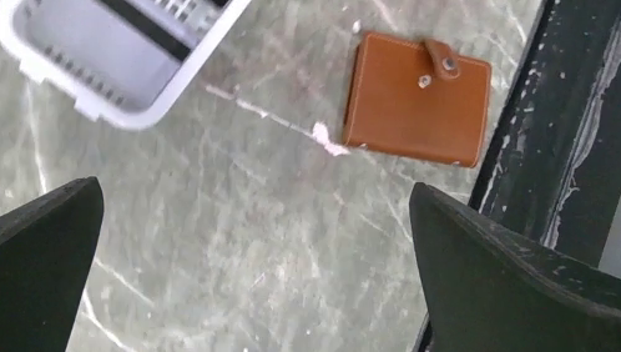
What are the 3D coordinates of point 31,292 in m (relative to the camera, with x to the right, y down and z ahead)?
(-0.056, 0.024, 0.107)

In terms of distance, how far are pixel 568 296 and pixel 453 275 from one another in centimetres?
4.1

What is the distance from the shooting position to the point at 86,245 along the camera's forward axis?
13.7 centimetres

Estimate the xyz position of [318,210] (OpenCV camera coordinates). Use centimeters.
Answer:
(0.5, 2.3, 37.7)

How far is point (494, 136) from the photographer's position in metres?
0.42

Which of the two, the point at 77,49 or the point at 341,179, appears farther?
the point at 341,179

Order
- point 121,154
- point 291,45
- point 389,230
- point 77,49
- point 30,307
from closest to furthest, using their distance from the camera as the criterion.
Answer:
point 30,307 → point 77,49 → point 121,154 → point 291,45 → point 389,230

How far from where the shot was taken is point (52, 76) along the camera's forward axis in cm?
28.1

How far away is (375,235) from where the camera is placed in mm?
392

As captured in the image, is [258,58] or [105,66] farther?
[258,58]

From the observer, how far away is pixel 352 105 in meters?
0.37

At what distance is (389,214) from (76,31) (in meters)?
0.24

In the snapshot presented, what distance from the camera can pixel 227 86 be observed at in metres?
0.35

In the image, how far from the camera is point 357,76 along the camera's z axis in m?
0.37

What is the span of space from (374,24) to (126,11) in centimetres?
17.3

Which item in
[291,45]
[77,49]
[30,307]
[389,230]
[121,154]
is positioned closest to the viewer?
[30,307]

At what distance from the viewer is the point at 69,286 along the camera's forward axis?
127 millimetres

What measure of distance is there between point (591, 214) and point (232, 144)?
294 millimetres

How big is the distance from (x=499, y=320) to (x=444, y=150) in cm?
30.7

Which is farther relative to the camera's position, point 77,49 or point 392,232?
point 392,232

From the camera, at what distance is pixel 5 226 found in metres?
0.10

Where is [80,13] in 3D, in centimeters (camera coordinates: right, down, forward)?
(-13.8, -9.8, 30.8)
